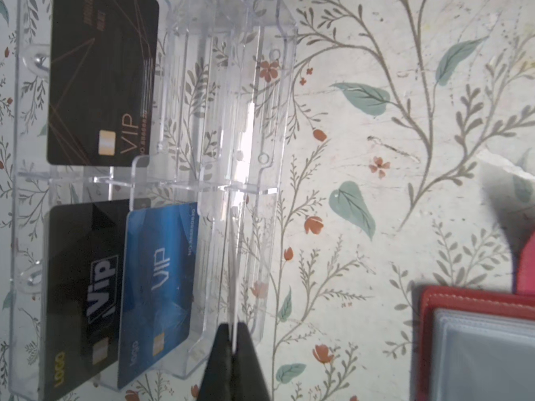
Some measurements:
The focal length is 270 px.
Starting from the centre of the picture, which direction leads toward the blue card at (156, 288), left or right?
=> left
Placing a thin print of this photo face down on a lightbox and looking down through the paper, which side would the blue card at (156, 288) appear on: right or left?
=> right
